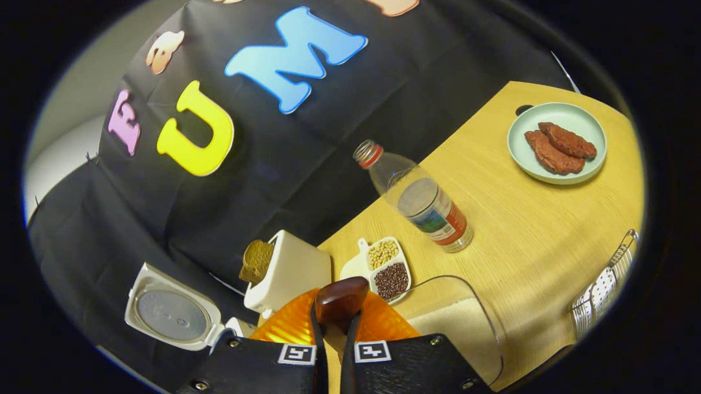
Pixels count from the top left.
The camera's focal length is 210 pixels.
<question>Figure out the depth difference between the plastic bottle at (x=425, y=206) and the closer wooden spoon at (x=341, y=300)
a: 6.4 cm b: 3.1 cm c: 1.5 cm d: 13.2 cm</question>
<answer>d</answer>
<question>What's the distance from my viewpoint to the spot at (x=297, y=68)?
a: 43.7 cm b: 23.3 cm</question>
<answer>a</answer>
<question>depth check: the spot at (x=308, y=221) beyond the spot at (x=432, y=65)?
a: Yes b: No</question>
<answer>a</answer>
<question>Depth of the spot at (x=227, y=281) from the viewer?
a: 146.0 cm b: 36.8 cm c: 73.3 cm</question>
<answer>c</answer>
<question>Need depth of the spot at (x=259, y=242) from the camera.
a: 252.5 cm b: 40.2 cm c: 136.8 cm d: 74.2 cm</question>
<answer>b</answer>
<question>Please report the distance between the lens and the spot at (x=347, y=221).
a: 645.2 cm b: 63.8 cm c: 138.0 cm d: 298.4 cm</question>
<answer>b</answer>
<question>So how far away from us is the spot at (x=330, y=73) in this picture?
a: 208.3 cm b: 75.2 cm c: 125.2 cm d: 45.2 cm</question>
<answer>d</answer>
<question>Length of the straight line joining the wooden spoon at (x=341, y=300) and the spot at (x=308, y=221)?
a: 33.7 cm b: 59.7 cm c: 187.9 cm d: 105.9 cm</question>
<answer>b</answer>
